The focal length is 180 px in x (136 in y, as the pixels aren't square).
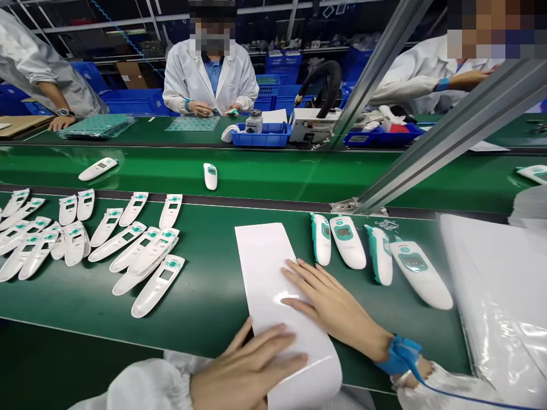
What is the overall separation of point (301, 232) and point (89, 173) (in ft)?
2.276

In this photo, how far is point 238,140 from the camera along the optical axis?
2.075 feet

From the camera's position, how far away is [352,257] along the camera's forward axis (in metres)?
0.390

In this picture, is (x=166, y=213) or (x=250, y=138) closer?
(x=166, y=213)

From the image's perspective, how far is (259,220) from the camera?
42.9 centimetres

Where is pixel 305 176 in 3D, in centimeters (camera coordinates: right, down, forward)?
(13.7, -17.2, 87.0)

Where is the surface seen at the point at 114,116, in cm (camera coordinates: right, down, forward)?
(-76.3, -58.3, 71.1)

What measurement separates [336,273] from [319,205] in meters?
0.204

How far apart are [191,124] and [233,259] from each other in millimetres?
850

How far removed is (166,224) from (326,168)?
0.697 metres

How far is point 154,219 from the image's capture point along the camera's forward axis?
386 mm

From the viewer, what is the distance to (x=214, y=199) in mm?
447

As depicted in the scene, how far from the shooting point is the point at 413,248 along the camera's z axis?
412mm

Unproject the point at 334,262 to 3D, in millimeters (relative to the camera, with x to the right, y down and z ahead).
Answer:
(114, 150, 394)

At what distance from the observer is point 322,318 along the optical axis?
29.1 centimetres

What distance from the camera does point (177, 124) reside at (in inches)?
30.57

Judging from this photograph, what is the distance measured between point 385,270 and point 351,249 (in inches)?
2.46

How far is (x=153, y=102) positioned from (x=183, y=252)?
2071 millimetres

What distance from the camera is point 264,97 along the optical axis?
58.41 inches
